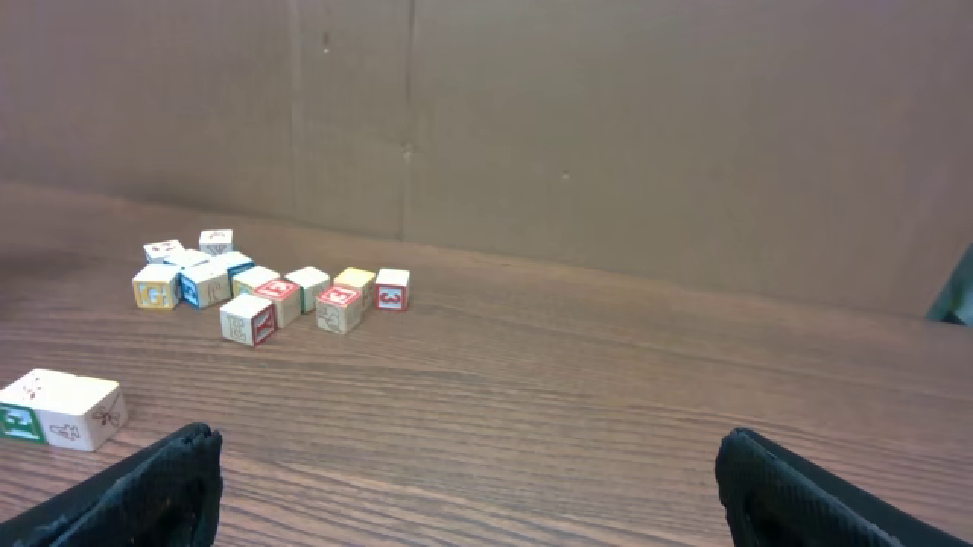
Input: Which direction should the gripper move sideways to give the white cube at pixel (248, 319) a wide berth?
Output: Right
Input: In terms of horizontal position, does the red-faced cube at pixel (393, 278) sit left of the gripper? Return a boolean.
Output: True
